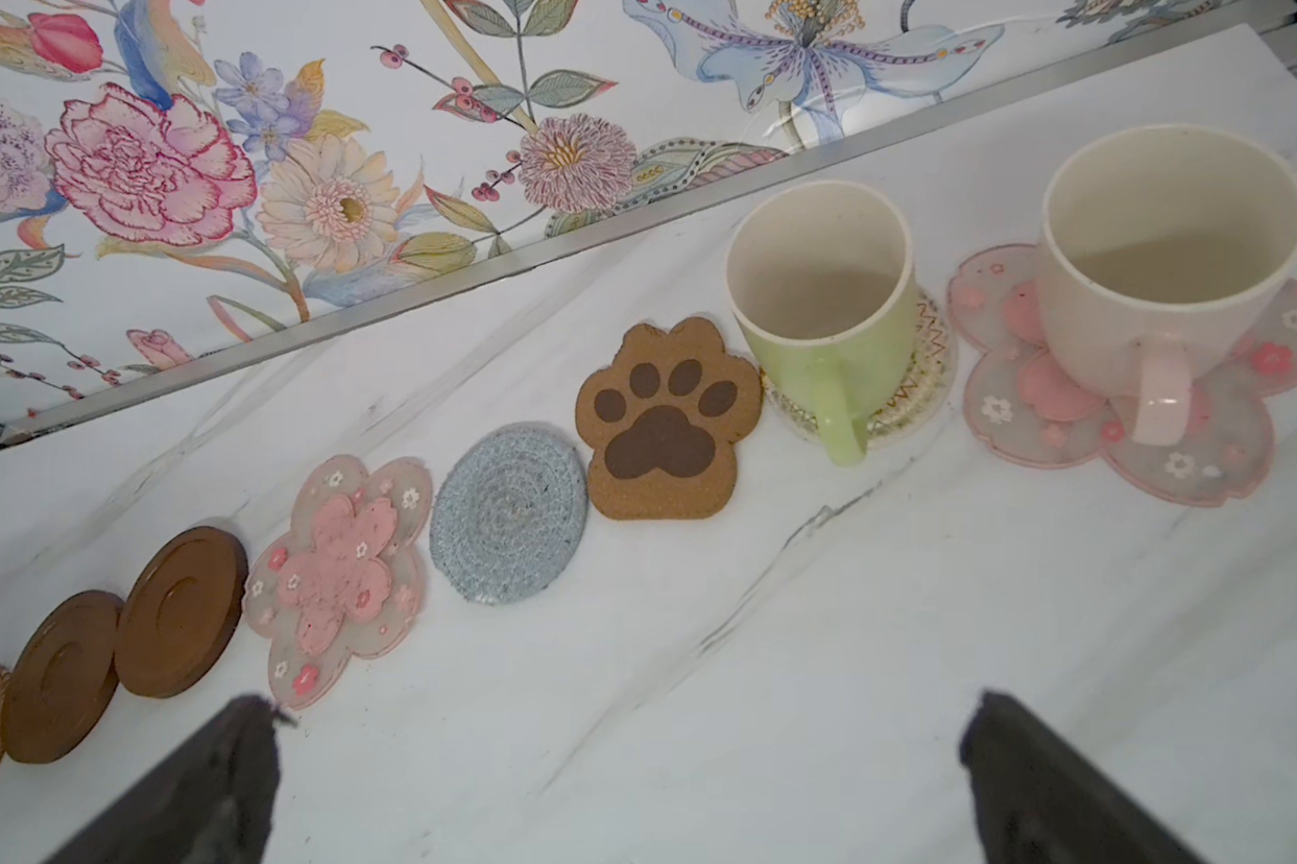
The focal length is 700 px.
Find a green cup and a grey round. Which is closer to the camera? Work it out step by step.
Green cup: pixel (810, 345), depth ≈ 28.8 cm
Grey round: pixel (510, 510), depth ≈ 43.2 cm
Depths: 28.8 < 43.2
Closer to the camera: green cup
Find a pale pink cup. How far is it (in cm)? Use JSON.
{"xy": [1172, 245], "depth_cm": 30.8}
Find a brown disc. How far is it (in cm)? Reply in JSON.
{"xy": [184, 606], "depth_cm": 49.9}
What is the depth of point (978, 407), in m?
0.355
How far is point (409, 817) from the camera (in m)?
0.374
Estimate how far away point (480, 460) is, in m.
0.460
